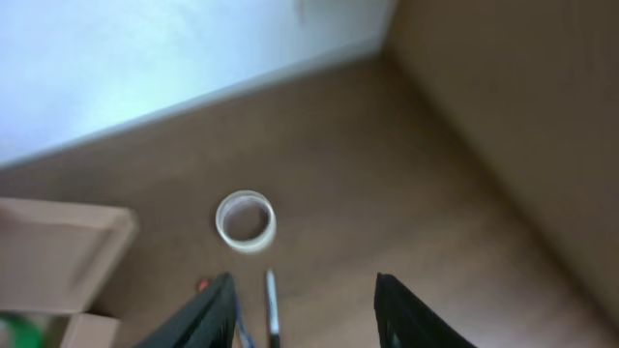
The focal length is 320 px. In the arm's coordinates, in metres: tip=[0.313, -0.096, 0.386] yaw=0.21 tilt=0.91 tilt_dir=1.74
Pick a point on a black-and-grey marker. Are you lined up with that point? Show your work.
Black-and-grey marker: at (272, 294)
Spot straight below the gripper: (291, 326)
Offset right in the image ≈ -0.031 m
Offset up in the image ≈ 0.042 m
Image right, in the arm's axes = (cos(yaw), sin(yaw)) = (cos(0.21), sin(0.21)) = (0.978, 0.208)
Image up, in the arm's axes = (-sin(yaw), cos(yaw)) = (-0.208, 0.978)
Move = offset right * image right + offset up * image up = -0.031 * (0.978, 0.208) + 0.042 * (-0.208, 0.978) = (-0.039, 0.035) m
Target = tip + move = (0.313, -0.096) + (-0.039, 0.035) = (0.274, -0.061) m
Distance to move = sqrt((-0.039)^2 + 0.035^2) = 0.052 m
Lined up (within 0.02 m)? 0.052 >= 0.02, so no
